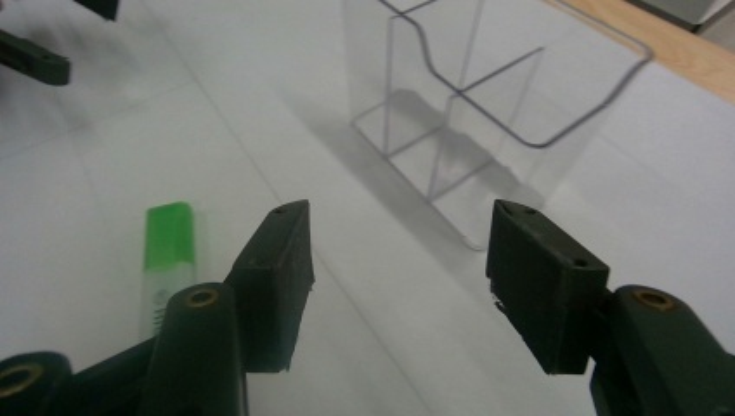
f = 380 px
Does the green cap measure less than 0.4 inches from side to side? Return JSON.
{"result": false}
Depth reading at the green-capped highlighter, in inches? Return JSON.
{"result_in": 7.3}
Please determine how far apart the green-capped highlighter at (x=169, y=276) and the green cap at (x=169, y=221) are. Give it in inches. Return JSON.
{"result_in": 1.3}
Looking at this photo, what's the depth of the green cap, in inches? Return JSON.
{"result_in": 8.0}
